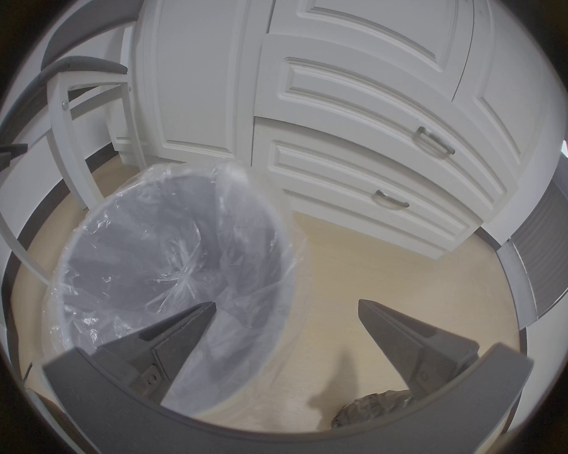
Is the surface at (384, 243) nearer than 80cm to the camera or not? Format: JSON
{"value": true}
Guess how far the surface at (404, 247) is from the lens. (in centimetres) Format: JSON
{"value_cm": 48.2}
does the surface at (281, 161) sit further than 20cm away from the lens
Format: JSON
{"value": true}
How far back from the lens is the surface at (293, 135) in centimetres? Format: JSON
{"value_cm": 32.2}
If I'm looking through this camera, how far away is the surface at (148, 162) in centimetres? Format: JSON
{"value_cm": 48.7}
how far away is the surface at (281, 161) from the surface at (293, 135)
(in centimetres) Format: JSON
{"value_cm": 7.5}
How far from the surface at (377, 239) is the surface at (404, 247) in centimetres? Format: JSON
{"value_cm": 13.0}
Could you estimate how far the surface at (336, 189) is from the camera in centimetres? Format: JSON
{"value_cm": 39.6}
